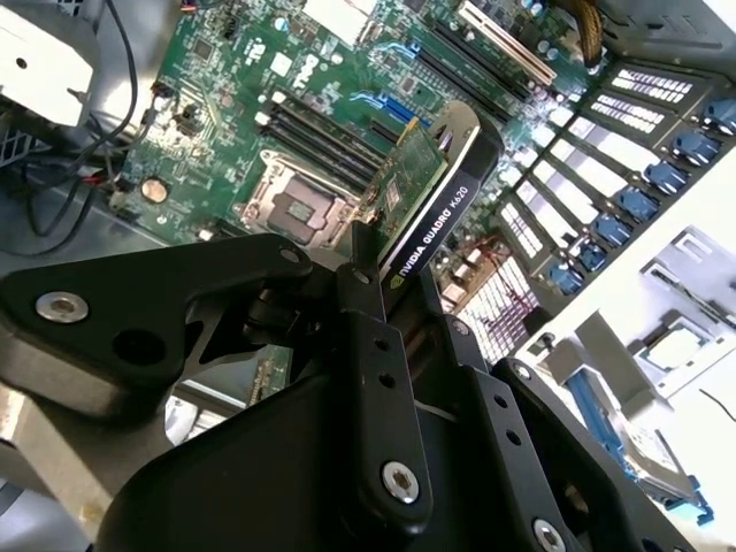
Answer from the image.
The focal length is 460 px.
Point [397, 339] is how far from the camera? approx. 3.7 inches
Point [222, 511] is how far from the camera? approx. 2.2 inches
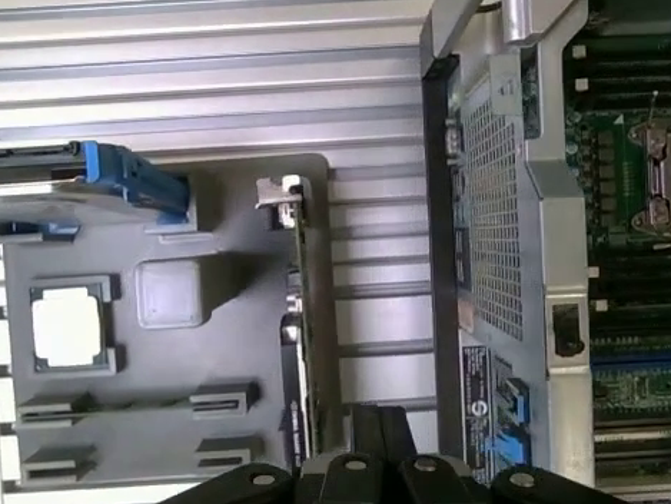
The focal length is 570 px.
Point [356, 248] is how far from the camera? approx. 14.9 inches
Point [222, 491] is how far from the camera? approx. 4.0 inches
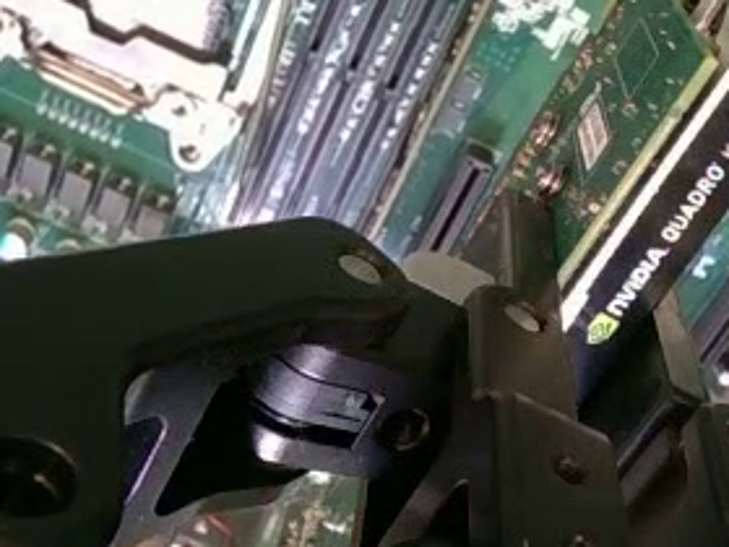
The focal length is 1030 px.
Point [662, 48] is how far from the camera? approx. 5.2 inches
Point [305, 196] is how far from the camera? approx. 11.0 inches
